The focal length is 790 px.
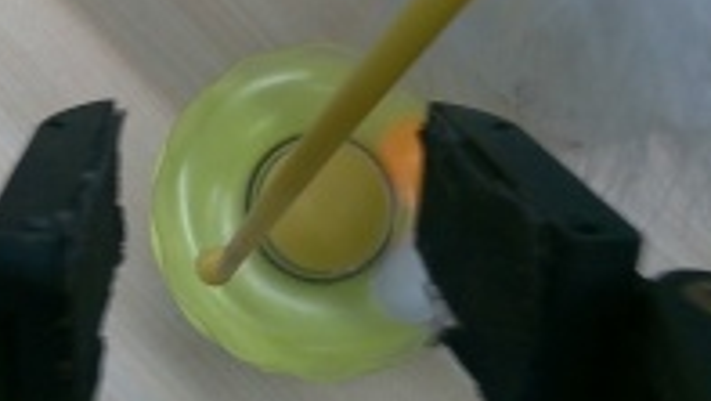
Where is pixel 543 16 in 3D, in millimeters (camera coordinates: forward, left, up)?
(204, -46, 46)

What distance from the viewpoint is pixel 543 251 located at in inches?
3.07

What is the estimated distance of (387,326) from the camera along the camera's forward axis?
0.645 feet

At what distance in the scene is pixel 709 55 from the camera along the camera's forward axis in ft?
0.589

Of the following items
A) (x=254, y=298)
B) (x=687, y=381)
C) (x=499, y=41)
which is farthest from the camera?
(x=499, y=41)

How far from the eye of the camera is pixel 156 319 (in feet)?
0.794

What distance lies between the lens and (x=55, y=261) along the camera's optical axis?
6.9 centimetres

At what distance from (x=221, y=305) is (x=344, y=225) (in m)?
0.035

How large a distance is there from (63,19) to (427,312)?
14.6cm

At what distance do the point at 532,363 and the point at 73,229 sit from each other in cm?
4.5

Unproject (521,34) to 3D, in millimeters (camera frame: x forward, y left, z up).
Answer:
(220, -44, 45)

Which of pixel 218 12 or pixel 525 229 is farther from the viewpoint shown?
pixel 218 12

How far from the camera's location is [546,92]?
9.27 inches

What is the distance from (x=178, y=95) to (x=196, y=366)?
0.085 meters

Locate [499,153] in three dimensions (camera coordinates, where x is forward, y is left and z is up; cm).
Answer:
(9.2, -1.6, 0.5)

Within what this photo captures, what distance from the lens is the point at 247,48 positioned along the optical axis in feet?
0.824

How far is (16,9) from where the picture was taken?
0.238 m

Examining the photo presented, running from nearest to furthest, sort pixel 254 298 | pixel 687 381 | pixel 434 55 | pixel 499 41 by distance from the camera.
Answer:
pixel 687 381 → pixel 254 298 → pixel 499 41 → pixel 434 55

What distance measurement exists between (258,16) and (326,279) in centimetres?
10.2

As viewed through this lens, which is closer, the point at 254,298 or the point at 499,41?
the point at 254,298

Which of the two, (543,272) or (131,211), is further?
(131,211)

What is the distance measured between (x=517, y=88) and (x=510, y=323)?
0.174 metres

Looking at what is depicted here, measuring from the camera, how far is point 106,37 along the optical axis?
0.243 m
